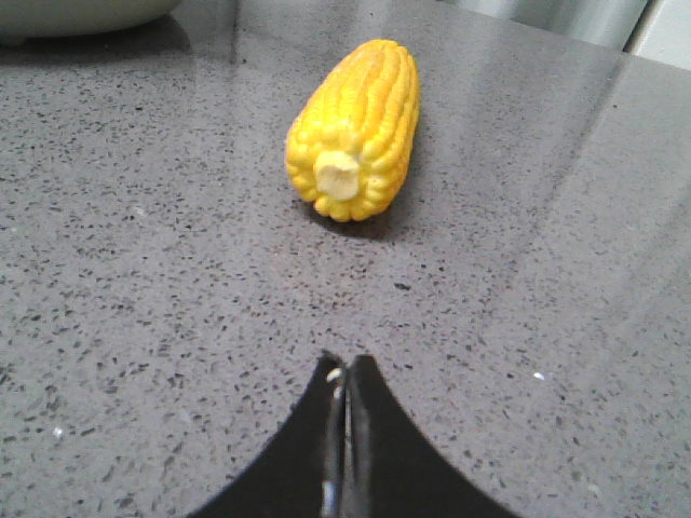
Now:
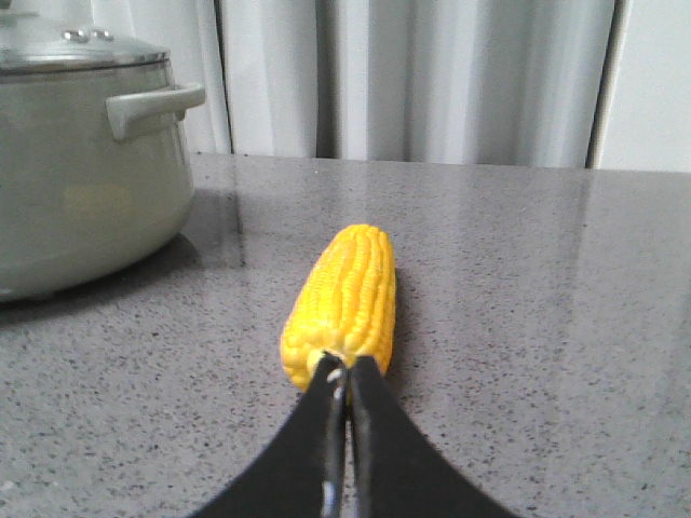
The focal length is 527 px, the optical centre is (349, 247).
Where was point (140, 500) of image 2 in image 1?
[111, 264]
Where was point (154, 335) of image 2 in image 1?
[138, 109]
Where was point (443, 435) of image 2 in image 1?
[441, 269]
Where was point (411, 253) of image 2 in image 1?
[431, 92]
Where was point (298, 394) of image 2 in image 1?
[294, 201]
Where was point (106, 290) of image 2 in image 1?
[84, 52]
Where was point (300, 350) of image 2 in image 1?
[310, 148]
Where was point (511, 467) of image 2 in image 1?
[506, 311]
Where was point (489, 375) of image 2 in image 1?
[496, 224]
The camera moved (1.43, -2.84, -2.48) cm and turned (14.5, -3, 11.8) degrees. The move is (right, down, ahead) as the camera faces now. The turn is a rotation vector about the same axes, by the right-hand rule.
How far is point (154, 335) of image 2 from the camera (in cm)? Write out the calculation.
Match in image 1: (138, 109)
Lens distortion: small
Without the rotation = (138, 109) rotated by (-14.5, 3, -11.8) degrees = (164, 287)
Shift in y = 287 − 335 = -48 px
Pixels from centre = 287 − 247 = 40 px
Depth = (focal length × move down − pixels from centre × move ahead) ÷ shift = (527 × (-2.84) − 40 × (-2.48)) ÷ (-48) = (-1496.68 − (-99.2)) ÷ (-48) = -1397.48 ÷ (-48) = 29.1 cm
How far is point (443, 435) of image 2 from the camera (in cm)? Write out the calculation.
Match in image 1: (441, 269)
Lens distortion: small
Without the rotation = (441, 269) rotated by (-14.5, 3, -11.8) degrees = (491, 383)
Shift in y = 383 − 435 = -52 px
Pixels from centre = 383 − 247 = 136 px
Depth = (focal length × move down − pixels from centre × move ahead) ÷ shift = (527 × (-2.84) − 136 × (-2.48)) ÷ (-52) = (-1496.68 − (-337.28)) ÷ (-52) = -1159.4 ÷ (-52) = 22.3 cm
